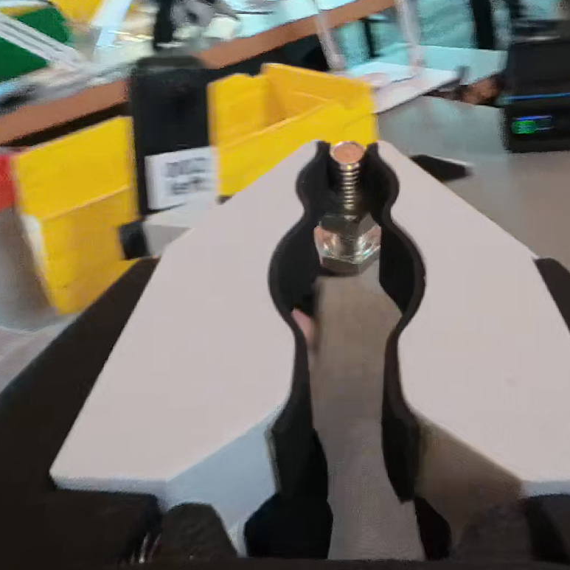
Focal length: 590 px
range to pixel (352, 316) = 15.9 inches
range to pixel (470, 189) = 19.6 inches
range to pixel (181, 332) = 3.4 inches
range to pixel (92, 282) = 18.1 inches
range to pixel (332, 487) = 11.9 inches
